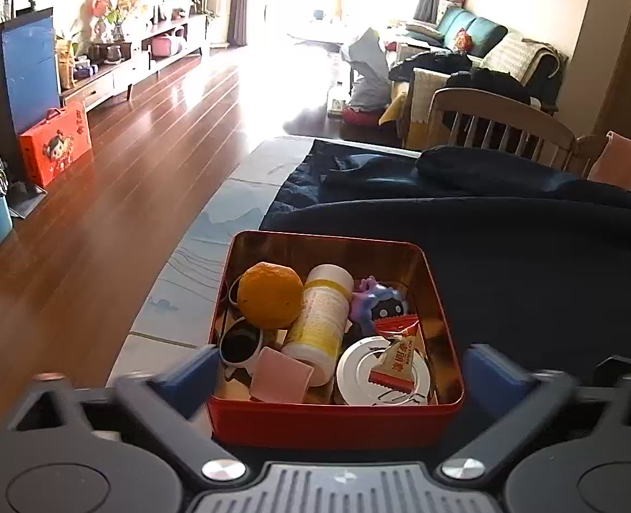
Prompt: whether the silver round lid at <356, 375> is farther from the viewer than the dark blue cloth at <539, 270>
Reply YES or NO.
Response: NO

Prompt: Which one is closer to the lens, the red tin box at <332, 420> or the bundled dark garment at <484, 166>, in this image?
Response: red tin box

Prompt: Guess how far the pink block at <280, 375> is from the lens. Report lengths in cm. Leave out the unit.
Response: 29.0

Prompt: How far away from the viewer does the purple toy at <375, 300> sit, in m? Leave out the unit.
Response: 0.339

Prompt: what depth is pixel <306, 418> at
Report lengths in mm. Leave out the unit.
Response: 253

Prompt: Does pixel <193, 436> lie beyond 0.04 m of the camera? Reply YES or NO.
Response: YES

